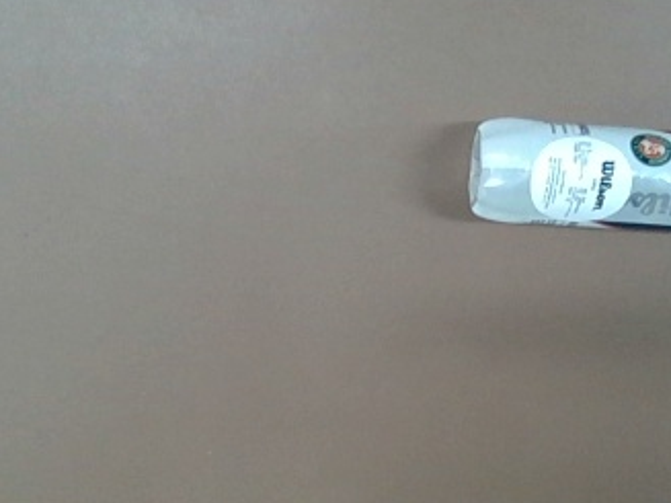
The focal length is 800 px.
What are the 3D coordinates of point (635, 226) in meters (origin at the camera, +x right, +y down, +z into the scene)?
(0.216, -0.018, 0.564)

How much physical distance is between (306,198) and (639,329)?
28.9 centimetres

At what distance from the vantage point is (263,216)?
635 mm

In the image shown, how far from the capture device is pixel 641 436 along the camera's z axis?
2.146 feet

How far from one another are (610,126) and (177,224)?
339 mm

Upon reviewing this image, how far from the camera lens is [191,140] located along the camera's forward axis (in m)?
0.626

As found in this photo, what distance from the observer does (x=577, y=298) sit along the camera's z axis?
2.080 feet

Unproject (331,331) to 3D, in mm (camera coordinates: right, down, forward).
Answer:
(-3, 66, 651)

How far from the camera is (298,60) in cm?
60.9

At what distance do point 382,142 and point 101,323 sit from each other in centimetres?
27.4

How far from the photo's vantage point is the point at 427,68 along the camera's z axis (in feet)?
1.984

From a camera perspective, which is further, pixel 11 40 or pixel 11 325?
pixel 11 325

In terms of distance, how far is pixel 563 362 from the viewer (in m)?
0.645

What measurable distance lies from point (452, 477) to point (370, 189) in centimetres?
25.5

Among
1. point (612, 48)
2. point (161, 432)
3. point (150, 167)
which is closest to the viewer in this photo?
point (612, 48)

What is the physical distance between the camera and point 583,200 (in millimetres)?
547

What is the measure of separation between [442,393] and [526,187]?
0.200 m

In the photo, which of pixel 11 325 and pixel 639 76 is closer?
pixel 639 76

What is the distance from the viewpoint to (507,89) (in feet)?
1.983

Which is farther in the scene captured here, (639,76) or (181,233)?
(181,233)

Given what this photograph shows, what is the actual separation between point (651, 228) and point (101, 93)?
0.426m

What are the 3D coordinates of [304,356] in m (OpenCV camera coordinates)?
(-0.025, 0.086, 0.657)

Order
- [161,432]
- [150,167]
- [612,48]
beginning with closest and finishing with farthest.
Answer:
[612,48] → [150,167] → [161,432]
